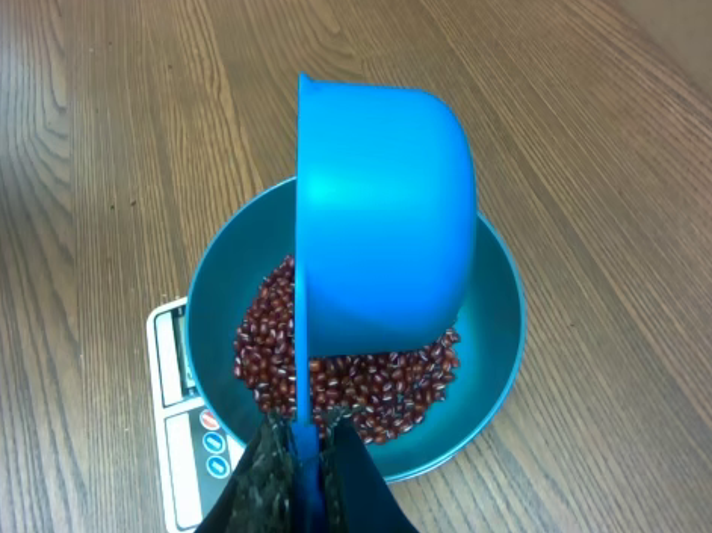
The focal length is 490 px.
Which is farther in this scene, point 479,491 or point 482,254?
point 479,491

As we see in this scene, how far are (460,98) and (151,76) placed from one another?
0.994 feet

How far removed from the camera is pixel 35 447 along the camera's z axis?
31.8 cm

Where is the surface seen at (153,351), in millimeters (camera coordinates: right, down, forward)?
(-141, 59, 331)

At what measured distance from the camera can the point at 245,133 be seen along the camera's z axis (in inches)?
17.10

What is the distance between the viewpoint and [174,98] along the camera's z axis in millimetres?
460

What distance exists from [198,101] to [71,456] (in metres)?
0.321

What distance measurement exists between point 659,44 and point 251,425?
0.476 metres

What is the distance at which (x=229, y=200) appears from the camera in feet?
1.319

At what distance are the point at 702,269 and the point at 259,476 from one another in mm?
383

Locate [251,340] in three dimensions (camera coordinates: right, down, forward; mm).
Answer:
(-61, 43, 282)

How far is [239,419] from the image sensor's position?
23.8 centimetres

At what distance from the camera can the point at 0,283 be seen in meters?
0.378

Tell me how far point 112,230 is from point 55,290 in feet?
0.214

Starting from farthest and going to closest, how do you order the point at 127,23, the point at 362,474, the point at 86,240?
the point at 127,23, the point at 86,240, the point at 362,474

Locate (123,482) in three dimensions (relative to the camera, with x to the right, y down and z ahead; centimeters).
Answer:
(-15.0, 14.0, 30.6)

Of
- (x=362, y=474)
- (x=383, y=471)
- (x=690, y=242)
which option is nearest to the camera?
(x=362, y=474)

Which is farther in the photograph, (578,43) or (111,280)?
(578,43)

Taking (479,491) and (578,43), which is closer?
(479,491)

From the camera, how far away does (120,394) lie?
1.090ft

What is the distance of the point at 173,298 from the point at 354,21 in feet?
1.086

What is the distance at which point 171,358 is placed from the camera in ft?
1.066

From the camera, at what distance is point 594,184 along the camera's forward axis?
39.0 centimetres
